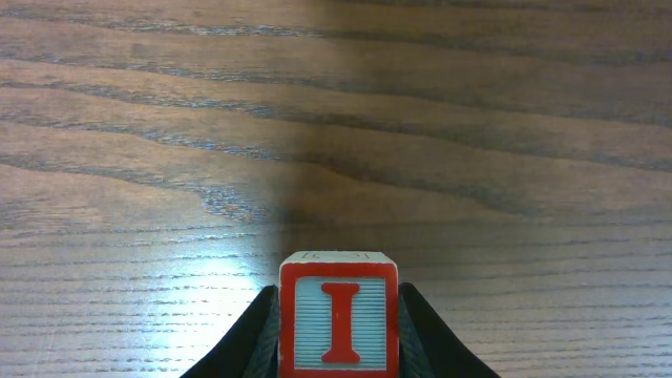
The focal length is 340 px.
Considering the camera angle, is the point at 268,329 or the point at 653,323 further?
the point at 653,323

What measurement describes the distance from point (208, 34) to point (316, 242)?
77 millimetres

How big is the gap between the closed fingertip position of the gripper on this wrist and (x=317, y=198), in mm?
37

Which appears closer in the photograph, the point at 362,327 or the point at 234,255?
the point at 362,327

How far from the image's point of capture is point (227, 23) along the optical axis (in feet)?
0.36

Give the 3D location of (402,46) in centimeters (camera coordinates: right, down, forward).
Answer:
(2.3, -4.6, 11.1)

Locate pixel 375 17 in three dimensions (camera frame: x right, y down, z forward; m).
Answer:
(0.014, -0.056, 0.111)

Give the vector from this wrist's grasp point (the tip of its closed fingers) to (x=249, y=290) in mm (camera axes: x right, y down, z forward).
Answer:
(-28, 0, 21)

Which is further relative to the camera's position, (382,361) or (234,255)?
(234,255)

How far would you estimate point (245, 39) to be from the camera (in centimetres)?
11.0

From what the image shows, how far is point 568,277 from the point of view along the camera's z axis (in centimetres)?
11.8

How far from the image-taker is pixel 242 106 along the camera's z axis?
112 mm

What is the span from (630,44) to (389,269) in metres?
0.11

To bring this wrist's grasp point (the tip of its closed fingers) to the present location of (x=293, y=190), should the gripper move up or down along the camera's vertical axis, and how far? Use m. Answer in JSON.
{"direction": "up", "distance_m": 0.034}

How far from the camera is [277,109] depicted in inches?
4.41

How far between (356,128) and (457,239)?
0.05 metres

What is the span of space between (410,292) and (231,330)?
42 mm

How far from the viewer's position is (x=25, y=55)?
0.11m

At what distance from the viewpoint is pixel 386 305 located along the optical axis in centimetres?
8.0

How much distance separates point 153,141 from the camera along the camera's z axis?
0.11 metres

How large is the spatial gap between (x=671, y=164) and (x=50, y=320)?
21.9 cm

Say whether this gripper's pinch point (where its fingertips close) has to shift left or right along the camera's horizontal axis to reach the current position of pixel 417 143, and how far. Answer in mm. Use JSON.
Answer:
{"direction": "right", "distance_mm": 28}

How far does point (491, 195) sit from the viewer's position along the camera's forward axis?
115mm

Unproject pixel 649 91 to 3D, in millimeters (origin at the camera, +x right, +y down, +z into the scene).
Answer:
(107, -32, 114)

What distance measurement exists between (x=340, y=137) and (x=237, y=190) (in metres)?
0.04
